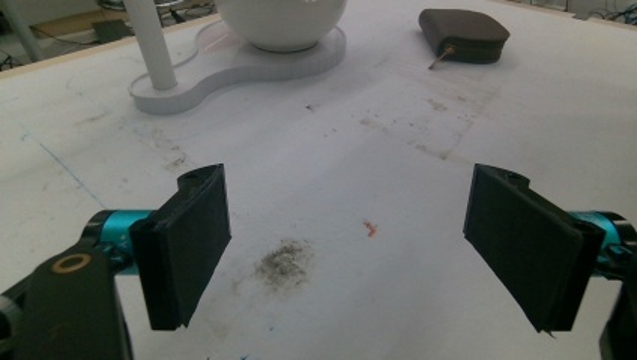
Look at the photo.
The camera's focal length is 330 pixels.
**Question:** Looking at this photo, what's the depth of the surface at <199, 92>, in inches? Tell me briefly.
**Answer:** About 11.2 inches.

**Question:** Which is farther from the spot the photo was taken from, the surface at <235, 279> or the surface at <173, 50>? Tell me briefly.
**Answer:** The surface at <173, 50>.

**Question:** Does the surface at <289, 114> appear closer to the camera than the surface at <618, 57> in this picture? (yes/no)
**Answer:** yes

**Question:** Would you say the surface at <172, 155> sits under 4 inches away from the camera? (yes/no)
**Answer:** no

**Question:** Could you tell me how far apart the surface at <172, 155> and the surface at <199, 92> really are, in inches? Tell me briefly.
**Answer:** That's roughly 3.2 inches.

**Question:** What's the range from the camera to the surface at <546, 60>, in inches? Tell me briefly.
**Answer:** About 15.3 inches.

